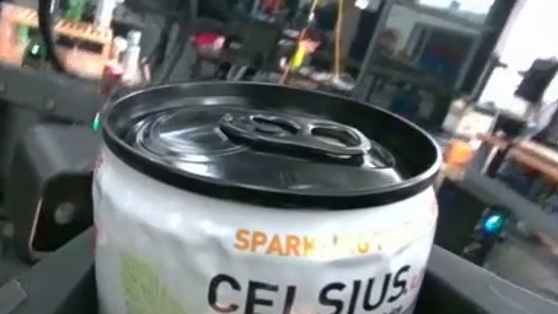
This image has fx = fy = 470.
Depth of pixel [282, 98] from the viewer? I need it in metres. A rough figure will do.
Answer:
Around 0.1 m.
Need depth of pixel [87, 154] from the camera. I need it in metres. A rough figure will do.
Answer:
Around 0.2 m.
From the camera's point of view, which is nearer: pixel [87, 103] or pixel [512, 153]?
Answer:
Pixel [87, 103].
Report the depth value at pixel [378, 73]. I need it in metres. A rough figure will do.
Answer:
Around 4.9 m.
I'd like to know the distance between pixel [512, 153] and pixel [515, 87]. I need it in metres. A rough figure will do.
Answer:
Around 0.8 m.
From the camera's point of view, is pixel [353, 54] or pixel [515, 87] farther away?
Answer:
Pixel [353, 54].
